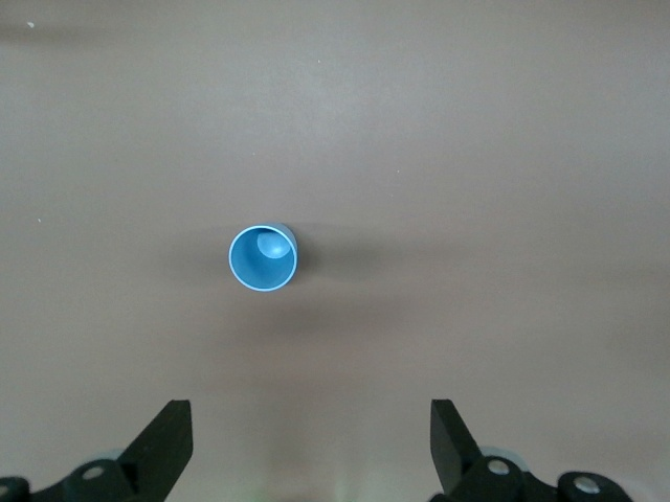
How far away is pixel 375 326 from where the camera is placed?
2.002ft

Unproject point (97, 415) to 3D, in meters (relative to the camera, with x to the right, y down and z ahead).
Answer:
(-0.381, 0.254, 0.636)

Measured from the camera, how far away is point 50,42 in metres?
0.50

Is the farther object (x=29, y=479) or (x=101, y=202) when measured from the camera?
(x=29, y=479)

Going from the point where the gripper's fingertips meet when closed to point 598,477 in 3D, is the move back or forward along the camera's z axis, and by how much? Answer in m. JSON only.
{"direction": "back", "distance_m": 0.069}

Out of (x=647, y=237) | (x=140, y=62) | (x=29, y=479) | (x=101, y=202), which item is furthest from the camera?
(x=29, y=479)

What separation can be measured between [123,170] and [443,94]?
0.44 m

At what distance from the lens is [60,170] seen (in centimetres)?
53.7

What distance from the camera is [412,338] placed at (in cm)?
61.7

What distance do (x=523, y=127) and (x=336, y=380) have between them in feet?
1.49

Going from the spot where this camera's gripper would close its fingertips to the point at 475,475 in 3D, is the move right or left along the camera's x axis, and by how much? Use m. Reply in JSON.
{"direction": "right", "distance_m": 0.045}

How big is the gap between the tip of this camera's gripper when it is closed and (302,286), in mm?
429

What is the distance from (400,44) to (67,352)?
0.65 m

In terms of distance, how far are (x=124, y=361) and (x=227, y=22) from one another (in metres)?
0.50

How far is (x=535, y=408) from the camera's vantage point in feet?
2.15

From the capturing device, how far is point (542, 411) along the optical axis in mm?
659

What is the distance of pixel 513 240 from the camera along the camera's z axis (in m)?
0.58

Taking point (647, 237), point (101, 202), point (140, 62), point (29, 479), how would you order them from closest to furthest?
point (140, 62) < point (101, 202) < point (647, 237) < point (29, 479)

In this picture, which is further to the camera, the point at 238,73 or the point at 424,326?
the point at 424,326

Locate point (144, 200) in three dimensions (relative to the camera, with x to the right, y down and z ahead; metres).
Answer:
(-0.264, -0.075, 0.551)

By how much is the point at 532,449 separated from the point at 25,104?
908mm

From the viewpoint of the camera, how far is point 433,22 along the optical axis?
0.50m

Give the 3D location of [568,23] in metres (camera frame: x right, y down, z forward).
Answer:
(0.292, -0.294, 0.508)

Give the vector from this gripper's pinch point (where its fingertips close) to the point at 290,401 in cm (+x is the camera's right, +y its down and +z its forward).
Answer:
(-6.5, 16.8, 47.6)

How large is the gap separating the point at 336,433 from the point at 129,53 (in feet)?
2.04

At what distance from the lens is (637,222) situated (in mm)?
580

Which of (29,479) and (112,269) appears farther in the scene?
(29,479)
